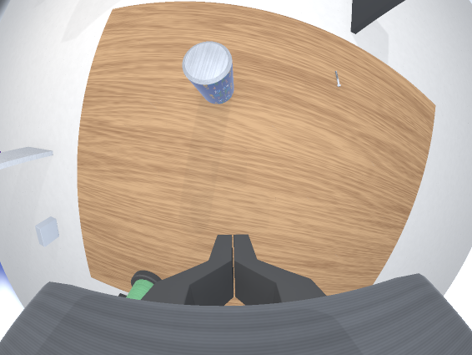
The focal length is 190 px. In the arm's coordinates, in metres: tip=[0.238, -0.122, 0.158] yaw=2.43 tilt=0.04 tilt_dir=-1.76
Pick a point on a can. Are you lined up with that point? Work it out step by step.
Can: pixel (210, 71)
Spot straight below the gripper: (236, 167)
Error right in the picture: about -0.022 m
Error up in the picture: about 0.124 m
Picture right, in the arm's axes = (cos(yaw), sin(yaw)) = (cos(2.43), sin(2.43)) = (-0.757, 0.653)
Picture up, in the arm's axes = (-sin(yaw), cos(yaw)) = (-0.653, -0.757)
Move = error right * picture right + error up * picture up = -0.022 * (-0.757, 0.653) + 0.124 * (-0.653, -0.757) = (-0.064, -0.108) m
New position = tip + move = (0.238, -0.122) + (-0.064, -0.108) = (0.174, -0.230) m
Length of the move = sqrt((-0.064)^2 + (-0.108)^2) = 0.126 m
Lined up (within 0.02 m)? 0.126 >= 0.02, so no
